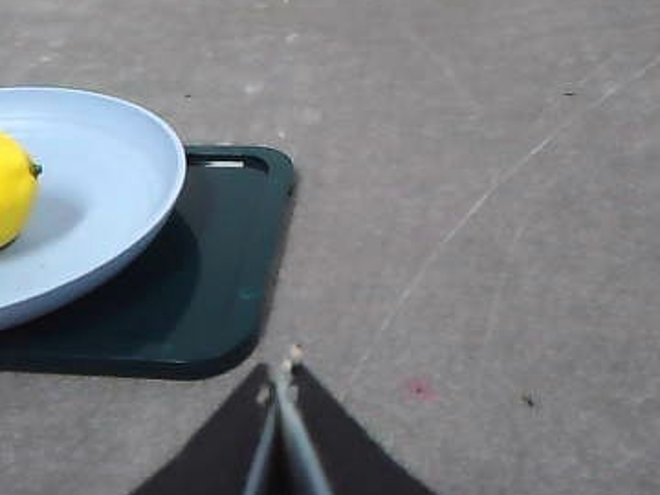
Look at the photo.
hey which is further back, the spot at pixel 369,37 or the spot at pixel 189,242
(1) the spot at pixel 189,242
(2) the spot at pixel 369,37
(2)

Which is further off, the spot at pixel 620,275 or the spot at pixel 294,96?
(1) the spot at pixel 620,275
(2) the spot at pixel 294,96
(2)

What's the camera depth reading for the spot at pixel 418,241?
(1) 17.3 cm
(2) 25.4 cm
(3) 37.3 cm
(3)

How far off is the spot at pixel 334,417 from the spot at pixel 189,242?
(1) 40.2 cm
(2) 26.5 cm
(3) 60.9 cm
(2)

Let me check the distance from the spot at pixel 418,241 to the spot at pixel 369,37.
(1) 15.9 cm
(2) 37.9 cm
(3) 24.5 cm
(3)

